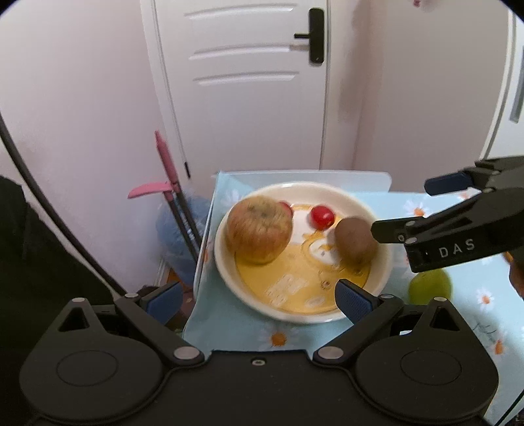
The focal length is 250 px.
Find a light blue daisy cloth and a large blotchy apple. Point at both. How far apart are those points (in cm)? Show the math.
Light blue daisy cloth: at (229, 328), depth ≈ 23.2 cm
Large blotchy apple: at (259, 229), depth ≈ 23.8 cm
Gap in the image plane ≈ 10.4 cm
Depth gap = 23.8 - 23.2 = 0.6 cm
Distance = sqrt(gap in the image plane^2 + depth gap^2) = sqrt(10.4^2 + 0.6^2) = 10.4 cm
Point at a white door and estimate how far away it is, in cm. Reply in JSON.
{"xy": [249, 82], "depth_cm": 100.4}
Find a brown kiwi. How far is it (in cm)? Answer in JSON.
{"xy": [355, 241], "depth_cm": 25.5}
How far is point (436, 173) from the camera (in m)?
0.563
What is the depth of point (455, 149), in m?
0.454
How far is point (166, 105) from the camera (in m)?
1.060
